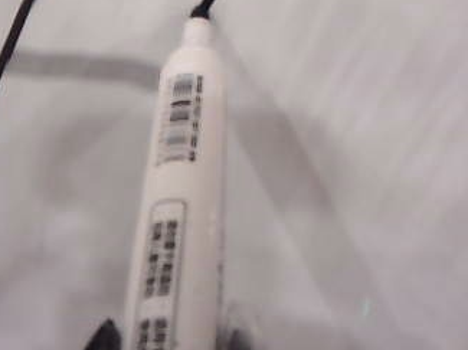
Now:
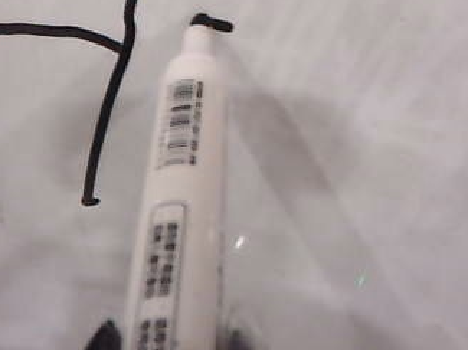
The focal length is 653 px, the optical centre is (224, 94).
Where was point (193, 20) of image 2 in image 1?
moved
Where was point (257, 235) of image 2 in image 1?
[257, 256]
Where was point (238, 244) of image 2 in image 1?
[237, 265]
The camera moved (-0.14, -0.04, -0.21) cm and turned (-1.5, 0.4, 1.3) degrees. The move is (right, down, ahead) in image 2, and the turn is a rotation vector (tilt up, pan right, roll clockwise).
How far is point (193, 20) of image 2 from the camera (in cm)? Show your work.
In image 1: it moved, so can't triangulate
Depth ≈ 16.6 cm
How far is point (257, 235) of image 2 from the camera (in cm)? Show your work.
In image 1: (257, 256)
Lens distortion: small
With the camera's turn undone = (257, 256) rotated by (1.5, -0.4, -1.3) degrees = (256, 237)
Disparity in y = 237 − 235 = 2 px, too small to triangulate
Depth ≈ 18.4 cm
